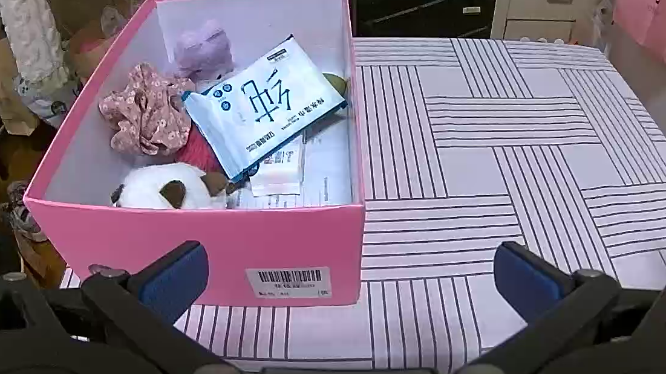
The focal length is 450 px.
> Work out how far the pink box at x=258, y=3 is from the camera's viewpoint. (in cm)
The pink box at x=258, y=3 has a depth from the camera of 42.5 cm.
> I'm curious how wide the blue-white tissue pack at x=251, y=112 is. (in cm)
A gripper closing on the blue-white tissue pack at x=251, y=112 needs an opening of about 6.9 cm.
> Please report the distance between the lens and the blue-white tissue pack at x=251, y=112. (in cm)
The camera is separated from the blue-white tissue pack at x=251, y=112 by 35.6 cm.
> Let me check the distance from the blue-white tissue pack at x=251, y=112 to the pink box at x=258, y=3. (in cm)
The 3D distance between the blue-white tissue pack at x=251, y=112 and the pink box at x=258, y=3 comes to 13.3 cm.
